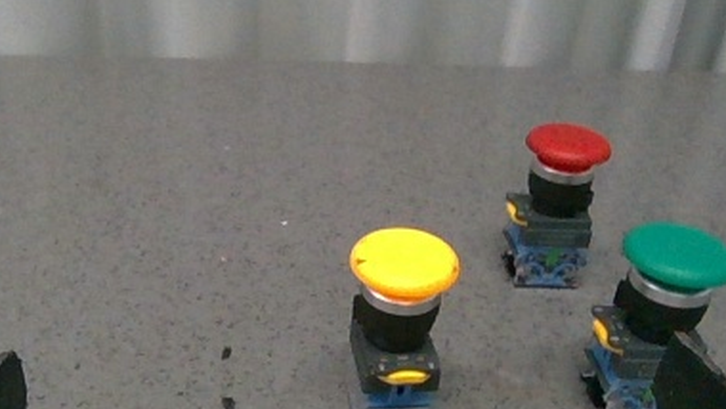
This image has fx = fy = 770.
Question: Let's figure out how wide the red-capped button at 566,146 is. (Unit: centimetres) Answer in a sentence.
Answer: The breadth of the red-capped button at 566,146 is about 3.6 cm.

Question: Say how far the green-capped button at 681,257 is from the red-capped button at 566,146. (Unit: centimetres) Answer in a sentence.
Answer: The direct distance between the green-capped button at 681,257 and the red-capped button at 566,146 works out to 9.3 cm.

